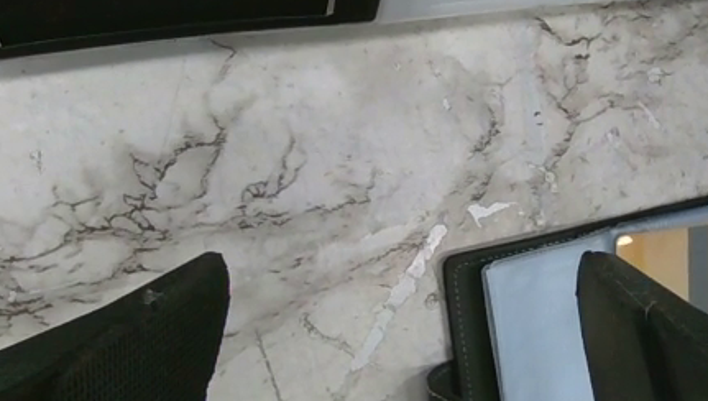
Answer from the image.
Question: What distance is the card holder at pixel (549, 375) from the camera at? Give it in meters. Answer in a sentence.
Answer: The distance between the lens and the card holder at pixel (549, 375) is 0.278 meters.

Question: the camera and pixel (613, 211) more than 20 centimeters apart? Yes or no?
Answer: Yes

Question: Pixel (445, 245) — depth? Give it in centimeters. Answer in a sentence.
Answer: The camera is separated from pixel (445, 245) by 27.2 centimeters.

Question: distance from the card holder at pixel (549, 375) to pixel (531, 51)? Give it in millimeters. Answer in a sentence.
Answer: As the crow flies, the card holder at pixel (549, 375) to pixel (531, 51) is 129 millimeters.

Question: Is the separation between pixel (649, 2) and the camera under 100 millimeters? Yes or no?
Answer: No

